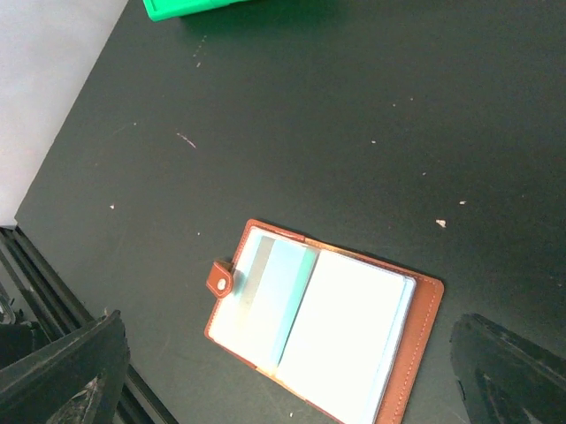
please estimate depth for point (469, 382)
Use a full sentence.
The distance from the camera to point (469, 382) is 8.5 cm.
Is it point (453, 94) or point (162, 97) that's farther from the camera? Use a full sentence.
Of point (453, 94) and point (162, 97), the one sitting further away is point (162, 97).
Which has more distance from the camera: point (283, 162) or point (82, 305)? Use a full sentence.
Between point (82, 305) and point (283, 162), the one lying at greater depth is point (82, 305).
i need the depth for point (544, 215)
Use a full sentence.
Point (544, 215) appears at a camera distance of 19.2 cm.
